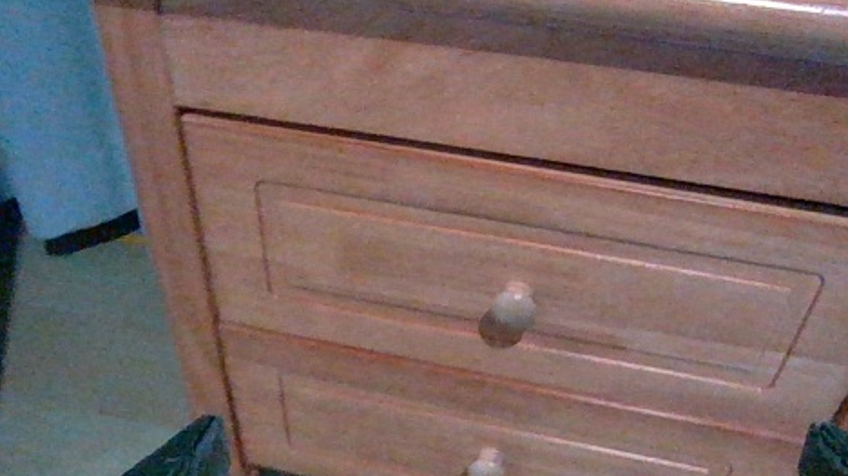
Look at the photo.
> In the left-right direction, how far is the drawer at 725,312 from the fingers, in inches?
5.2 right
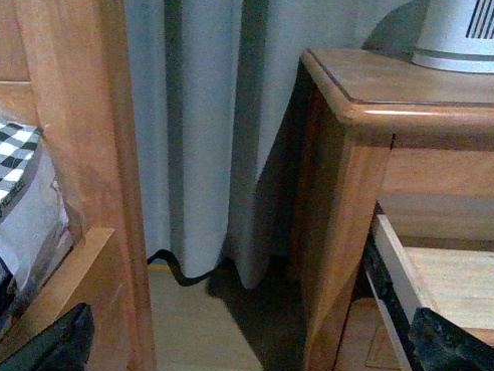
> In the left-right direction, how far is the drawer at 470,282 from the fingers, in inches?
9.5 right
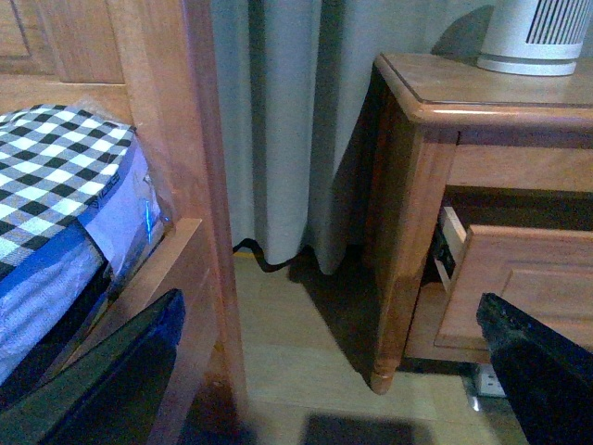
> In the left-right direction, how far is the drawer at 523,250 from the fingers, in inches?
8.5 right
